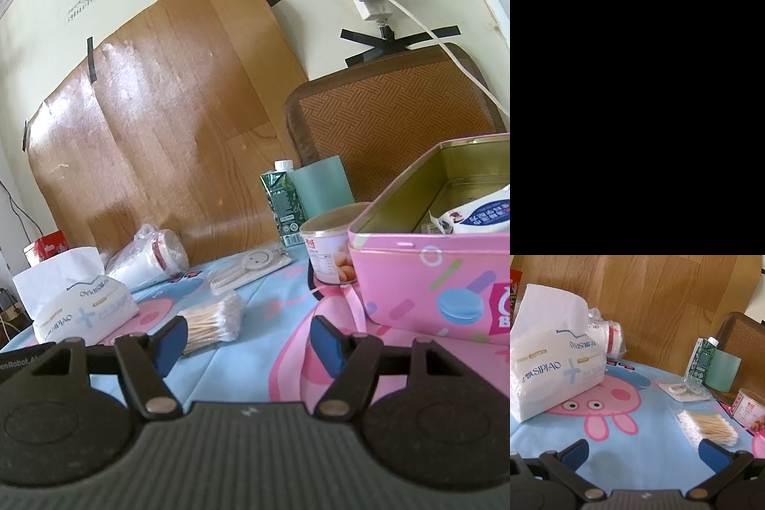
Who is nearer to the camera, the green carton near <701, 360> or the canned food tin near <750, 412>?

the canned food tin

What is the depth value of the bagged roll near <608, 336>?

0.362 metres

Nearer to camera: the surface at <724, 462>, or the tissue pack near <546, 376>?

the surface at <724, 462>

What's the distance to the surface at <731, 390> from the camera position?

0.481 metres

